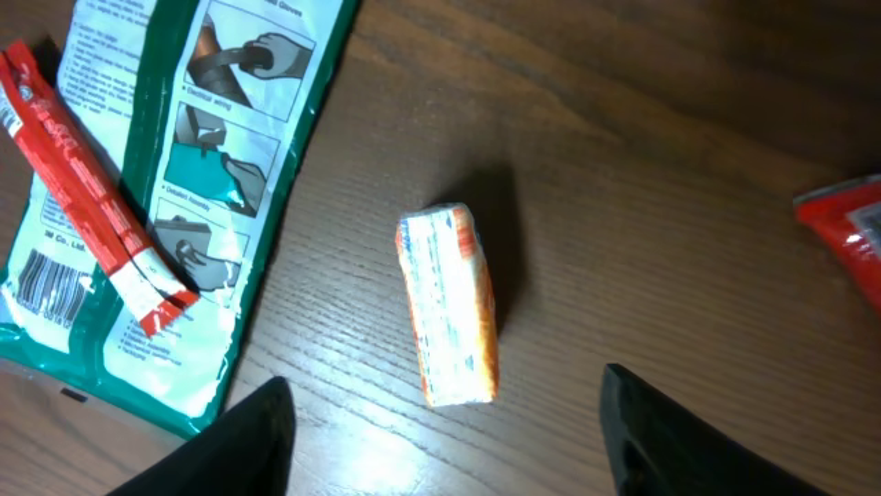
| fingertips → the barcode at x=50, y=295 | 24.2 centimetres |
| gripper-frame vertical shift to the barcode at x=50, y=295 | down by 4.8 centimetres |
